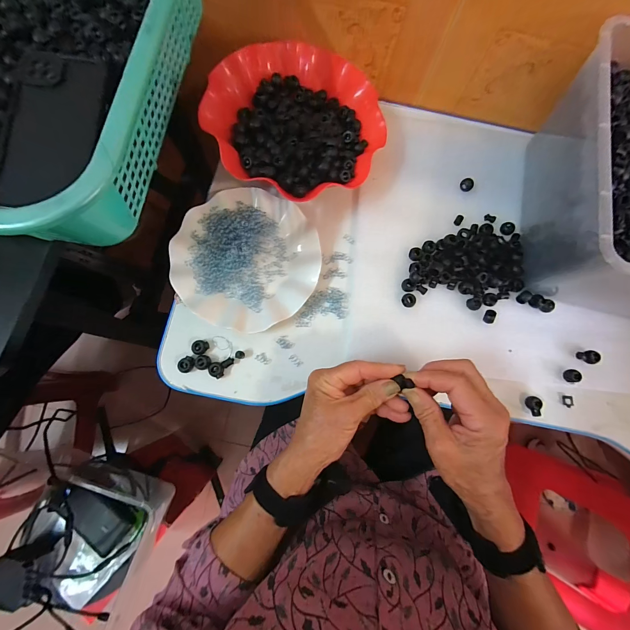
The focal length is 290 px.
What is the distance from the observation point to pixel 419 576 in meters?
0.286

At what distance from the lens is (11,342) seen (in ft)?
0.856

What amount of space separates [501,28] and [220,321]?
0.492 meters

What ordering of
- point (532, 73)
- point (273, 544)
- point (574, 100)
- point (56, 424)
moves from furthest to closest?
point (56, 424), point (532, 73), point (574, 100), point (273, 544)

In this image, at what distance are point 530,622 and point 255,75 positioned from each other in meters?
0.672

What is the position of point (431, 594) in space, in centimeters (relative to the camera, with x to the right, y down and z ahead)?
(11.0, 26.4, 27.4)

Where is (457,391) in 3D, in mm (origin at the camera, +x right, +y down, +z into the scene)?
(124, 66, 253)

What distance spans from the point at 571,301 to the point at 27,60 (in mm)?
659

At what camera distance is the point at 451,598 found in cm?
27.5

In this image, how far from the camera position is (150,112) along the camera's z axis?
258mm

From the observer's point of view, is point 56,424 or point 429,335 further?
point 56,424

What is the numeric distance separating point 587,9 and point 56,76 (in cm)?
56.7

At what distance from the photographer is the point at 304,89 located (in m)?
0.407

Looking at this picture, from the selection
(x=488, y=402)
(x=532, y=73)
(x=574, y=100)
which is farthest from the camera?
(x=532, y=73)

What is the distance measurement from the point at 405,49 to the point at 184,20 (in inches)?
11.02

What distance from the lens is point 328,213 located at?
1.345 ft

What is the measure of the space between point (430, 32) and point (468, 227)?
0.251 meters

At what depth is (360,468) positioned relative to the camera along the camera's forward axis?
18.09 inches

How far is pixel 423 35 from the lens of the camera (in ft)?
1.236

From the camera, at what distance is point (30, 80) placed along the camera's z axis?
27.8 centimetres

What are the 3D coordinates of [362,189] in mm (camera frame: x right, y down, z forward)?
(67, -178, 413)

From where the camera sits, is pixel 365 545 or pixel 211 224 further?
pixel 211 224

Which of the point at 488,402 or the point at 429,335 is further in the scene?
the point at 429,335
